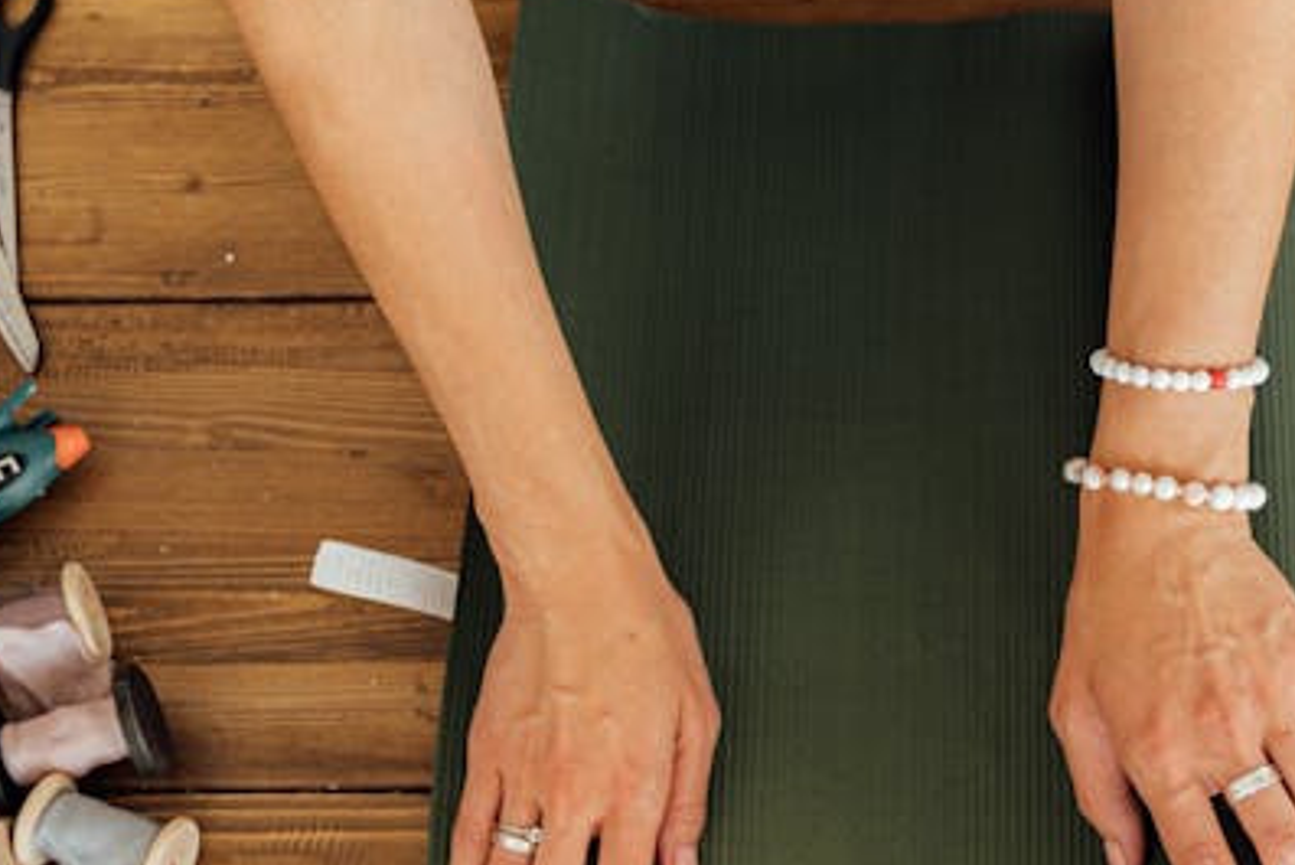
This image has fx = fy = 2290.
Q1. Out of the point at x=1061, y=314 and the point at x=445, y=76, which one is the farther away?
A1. the point at x=1061, y=314

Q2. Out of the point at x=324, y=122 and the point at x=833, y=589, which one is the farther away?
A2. the point at x=833, y=589

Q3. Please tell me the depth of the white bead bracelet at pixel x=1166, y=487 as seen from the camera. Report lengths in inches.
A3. ~28in

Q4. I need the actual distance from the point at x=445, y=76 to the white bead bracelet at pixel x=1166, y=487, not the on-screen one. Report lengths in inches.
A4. ~10in

